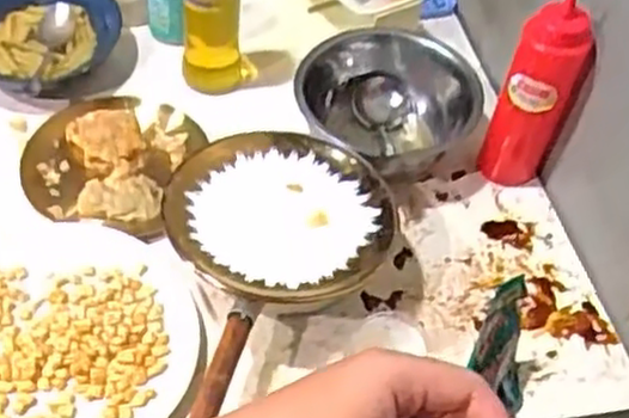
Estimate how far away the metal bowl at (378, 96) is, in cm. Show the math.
Opposite edges: (295, 99), (484, 99)
True size ≈ 19.7 cm
Apparent size = 484 - 295 = 189 px
Focal length ≈ 830 px
Depth = focal length × true size / apparent size = 830 × 19.7 / 189 = 86.5 cm
